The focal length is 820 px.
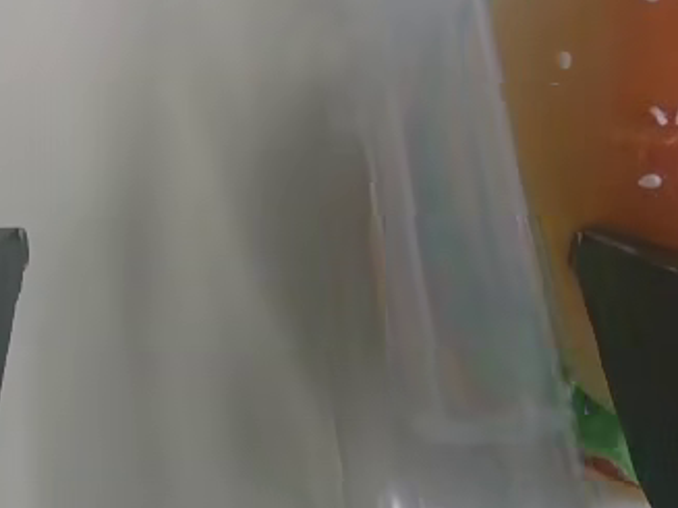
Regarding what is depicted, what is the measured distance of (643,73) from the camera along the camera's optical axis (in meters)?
0.099

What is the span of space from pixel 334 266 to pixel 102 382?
4.4 cm

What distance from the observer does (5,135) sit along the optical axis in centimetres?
13.3

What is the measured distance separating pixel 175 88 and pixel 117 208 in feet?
0.084

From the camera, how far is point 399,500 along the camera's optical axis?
0.135 meters

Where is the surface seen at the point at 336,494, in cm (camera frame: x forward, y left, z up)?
(13.3, 0.1, -3.8)

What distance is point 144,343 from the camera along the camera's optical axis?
13.0cm

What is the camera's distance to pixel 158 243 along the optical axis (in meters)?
0.136

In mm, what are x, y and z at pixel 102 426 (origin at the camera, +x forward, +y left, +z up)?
(124, 36, -26)

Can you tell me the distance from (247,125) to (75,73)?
32 mm

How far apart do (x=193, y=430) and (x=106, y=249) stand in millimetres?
32

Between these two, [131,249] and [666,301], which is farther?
[131,249]

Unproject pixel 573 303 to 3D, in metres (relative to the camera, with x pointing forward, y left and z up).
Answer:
(0.106, -0.029, -0.006)

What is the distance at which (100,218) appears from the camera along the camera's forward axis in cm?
13.4

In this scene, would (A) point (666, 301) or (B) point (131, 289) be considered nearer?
(A) point (666, 301)

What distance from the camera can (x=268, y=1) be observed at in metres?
0.156

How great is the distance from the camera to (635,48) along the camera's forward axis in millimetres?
100

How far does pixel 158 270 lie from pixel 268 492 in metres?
0.039

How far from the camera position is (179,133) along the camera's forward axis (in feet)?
0.469

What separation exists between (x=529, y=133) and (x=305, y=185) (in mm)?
50
